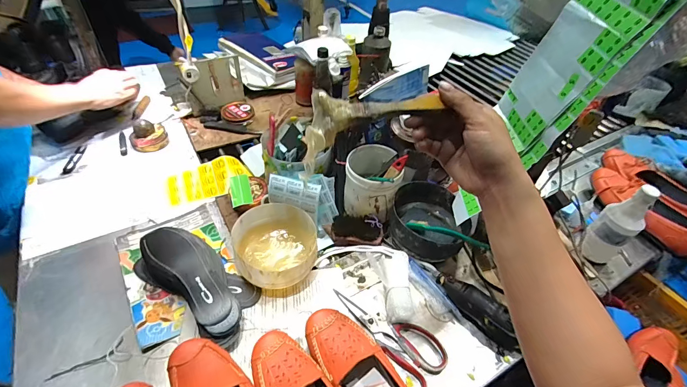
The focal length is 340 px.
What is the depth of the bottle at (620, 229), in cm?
65.8
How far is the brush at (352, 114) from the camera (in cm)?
32.7
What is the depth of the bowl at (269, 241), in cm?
63.2
